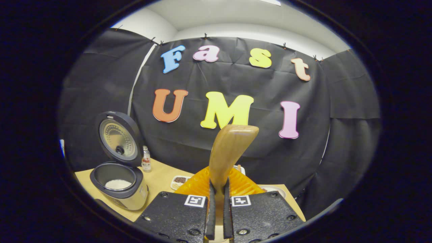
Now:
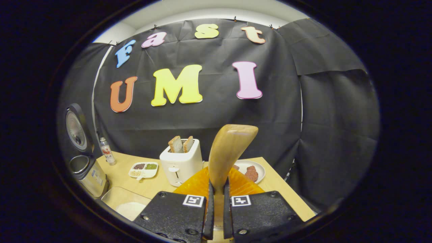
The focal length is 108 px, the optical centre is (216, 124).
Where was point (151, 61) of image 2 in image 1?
[204, 79]
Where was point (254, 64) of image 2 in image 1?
[298, 106]
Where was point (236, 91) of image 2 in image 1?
[279, 130]
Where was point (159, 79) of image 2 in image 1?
[212, 102]
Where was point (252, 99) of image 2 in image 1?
[290, 138]
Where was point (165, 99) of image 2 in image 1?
[216, 123]
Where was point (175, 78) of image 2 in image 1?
[228, 105]
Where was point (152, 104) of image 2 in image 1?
[202, 124]
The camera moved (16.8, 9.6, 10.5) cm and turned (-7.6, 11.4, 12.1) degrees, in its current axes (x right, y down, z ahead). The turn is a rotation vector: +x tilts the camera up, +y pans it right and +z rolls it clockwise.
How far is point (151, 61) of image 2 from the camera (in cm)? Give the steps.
Match in image 1: (204, 79)
Lens distortion: too large to triangulate
Estimated depth ≈ 58.6 cm
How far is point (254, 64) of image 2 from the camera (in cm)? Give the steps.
Match in image 1: (298, 106)
Lens distortion: too large to triangulate
Estimated depth ≈ 61.8 cm
